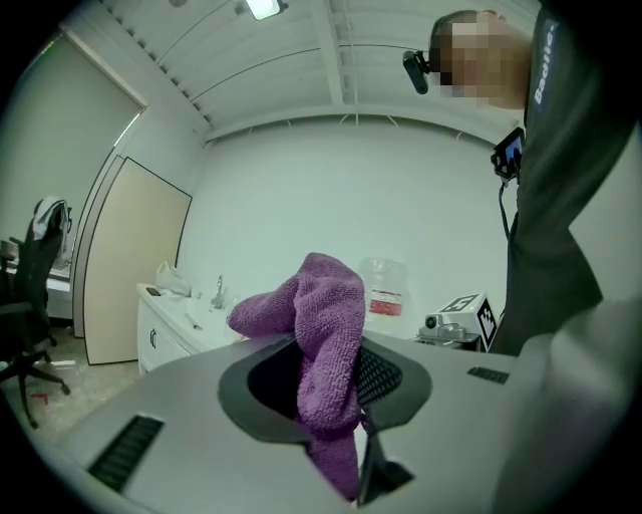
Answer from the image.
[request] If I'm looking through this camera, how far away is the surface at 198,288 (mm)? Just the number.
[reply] 1164
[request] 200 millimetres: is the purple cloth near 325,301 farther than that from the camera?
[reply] no
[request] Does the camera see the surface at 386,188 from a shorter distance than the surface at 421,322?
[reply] no
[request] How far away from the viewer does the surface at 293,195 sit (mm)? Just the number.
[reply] 1156
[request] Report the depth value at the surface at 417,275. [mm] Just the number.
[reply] 852
